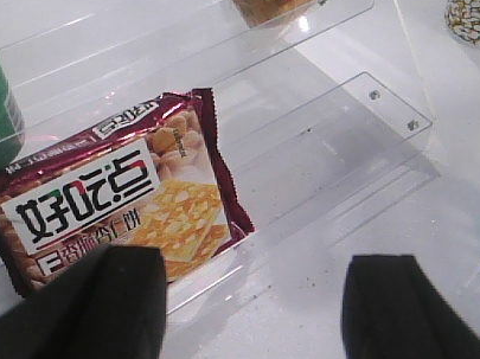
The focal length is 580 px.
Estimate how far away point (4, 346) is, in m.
0.078
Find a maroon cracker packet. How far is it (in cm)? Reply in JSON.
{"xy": [145, 180], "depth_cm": 33.0}
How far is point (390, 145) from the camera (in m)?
0.483
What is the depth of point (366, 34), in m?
0.581
